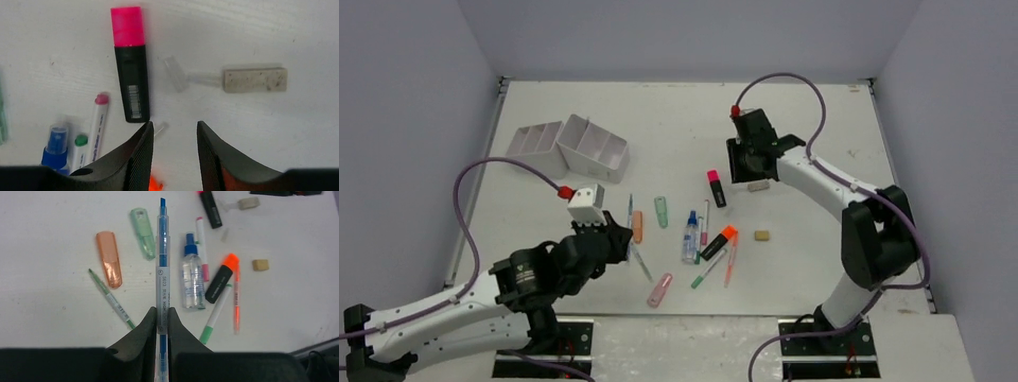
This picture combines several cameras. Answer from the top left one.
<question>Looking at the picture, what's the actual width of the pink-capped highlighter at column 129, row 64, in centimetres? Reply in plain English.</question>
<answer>About 2.6 cm across.</answer>
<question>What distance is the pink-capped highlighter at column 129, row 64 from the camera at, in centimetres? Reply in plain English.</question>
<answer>Its depth is about 20.4 cm.</answer>
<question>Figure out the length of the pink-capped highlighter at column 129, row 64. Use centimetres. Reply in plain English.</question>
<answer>I'd guess 10.3 cm.</answer>
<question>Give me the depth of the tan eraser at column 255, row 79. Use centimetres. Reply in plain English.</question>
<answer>It's roughly 20.6 cm from the lens.</answer>
